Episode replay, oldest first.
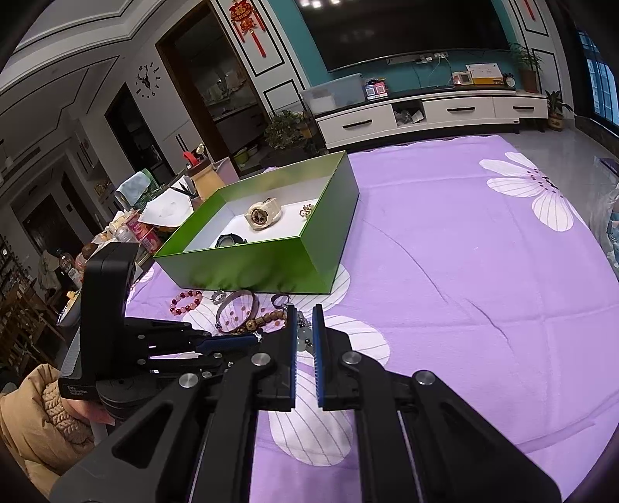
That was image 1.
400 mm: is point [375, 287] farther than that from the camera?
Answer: no
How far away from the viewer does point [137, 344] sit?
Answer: 137 mm
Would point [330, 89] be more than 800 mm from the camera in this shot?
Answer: yes
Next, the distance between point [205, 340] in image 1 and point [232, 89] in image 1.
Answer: 4480 mm
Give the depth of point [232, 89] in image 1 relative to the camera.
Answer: 3345 mm
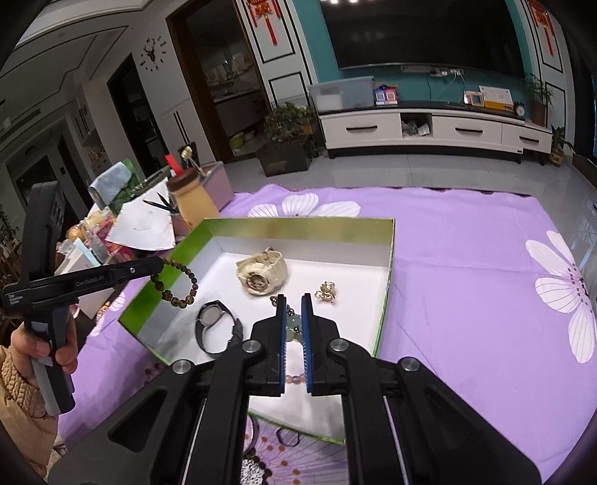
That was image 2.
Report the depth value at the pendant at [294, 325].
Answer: 128 mm
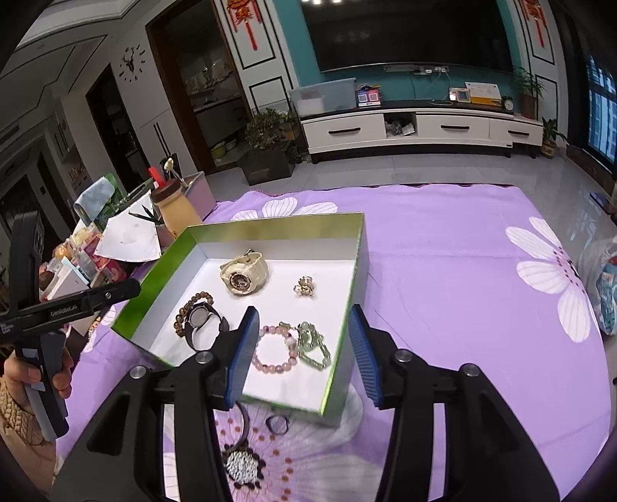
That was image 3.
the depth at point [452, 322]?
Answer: 201 mm
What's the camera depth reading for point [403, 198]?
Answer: 384 mm
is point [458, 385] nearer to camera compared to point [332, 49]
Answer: yes
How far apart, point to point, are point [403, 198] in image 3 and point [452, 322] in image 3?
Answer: 248 mm
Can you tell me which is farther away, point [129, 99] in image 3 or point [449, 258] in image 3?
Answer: point [129, 99] in image 3
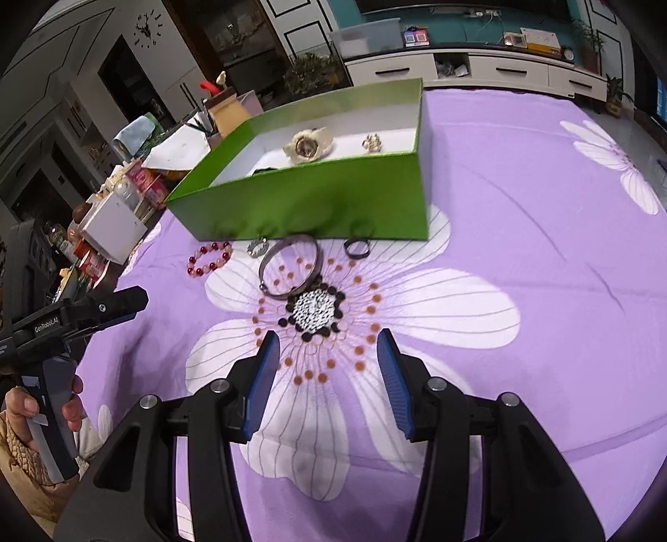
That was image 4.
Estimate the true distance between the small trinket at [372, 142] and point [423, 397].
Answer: 277 mm
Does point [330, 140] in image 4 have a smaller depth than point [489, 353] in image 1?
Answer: no
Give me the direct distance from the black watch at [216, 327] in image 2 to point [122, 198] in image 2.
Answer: 530 mm
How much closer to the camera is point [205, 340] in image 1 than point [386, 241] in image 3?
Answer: 132 mm
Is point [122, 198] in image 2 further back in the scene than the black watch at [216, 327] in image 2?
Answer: yes
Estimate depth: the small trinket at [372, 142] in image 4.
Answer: 272 mm
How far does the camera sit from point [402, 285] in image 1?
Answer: 206 mm
